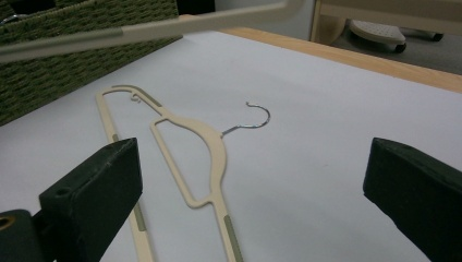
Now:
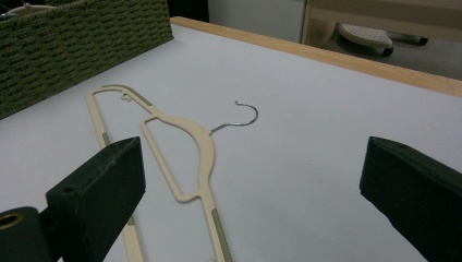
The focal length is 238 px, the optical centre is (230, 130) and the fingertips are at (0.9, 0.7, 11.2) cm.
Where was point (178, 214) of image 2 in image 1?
[189, 220]
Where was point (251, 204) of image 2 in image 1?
[264, 210]
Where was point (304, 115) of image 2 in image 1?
[317, 116]
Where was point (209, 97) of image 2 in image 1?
[220, 98]
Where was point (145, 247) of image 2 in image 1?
[157, 254]
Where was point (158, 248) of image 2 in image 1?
[170, 255]
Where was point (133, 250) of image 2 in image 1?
[145, 258]
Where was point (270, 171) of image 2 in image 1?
[283, 176]
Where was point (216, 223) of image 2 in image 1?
[229, 231]
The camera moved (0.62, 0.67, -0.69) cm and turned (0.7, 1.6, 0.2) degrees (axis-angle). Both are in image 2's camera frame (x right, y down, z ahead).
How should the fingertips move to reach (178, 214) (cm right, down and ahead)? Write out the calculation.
Match in image 1: (189, 220)
Lens distortion: small
With the camera's turn undone = (189, 220) rotated by (-0.7, -1.6, -0.2) degrees = (182, 224)
Shift in y = 224 - 214 = 10 px
Pixels from centre = 224 - 130 = 94 px
Depth = (focal length · move down - pixels from centre · move ahead) / shift = (238 · 0.67 - 94 · (-0.69)) / 10 = (159.46 - (-64.86)) / 10 = 224.32 / 10 = 22.4 cm
Right of the camera = (x - centre x) · depth / focal length = (178 - 230) · 22.4 / 238 = -4.9 cm
Down from the camera = (y - centre y) · depth / focal length = (214 - 130) · 22.4 / 238 = 7.9 cm
From the fingertips = (right, down, depth) - fingertips = (-4.9, 7.9, 22.4) - (0.9, 0.7, 11.2) = (-5.8, 7.2, 11.2) cm
Between the fingers? no
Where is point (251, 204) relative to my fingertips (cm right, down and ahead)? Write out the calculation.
Match in image 1: (264, 210)
Lens distortion: small
With the camera's turn undone = (264, 210) rotated by (-0.7, -1.6, -0.2) degrees = (258, 213)
Shift in y = 213 - 204 = 9 px, too small to triangulate
Depth ≈ 23.1 cm
Right of the camera = (x - centre x) · depth / focal length = (251 - 230) · 23.1 / 238 = 2.0 cm
Down from the camera = (y - centre y) · depth / focal length = (204 - 130) · 23.1 / 238 = 7.2 cm
From the fingertips = (right, down, depth) - fingertips = (2.0, 7.2, 23.1) - (0.9, 0.7, 11.2) = (1.1, 6.5, 11.9) cm
Between the fingers? no
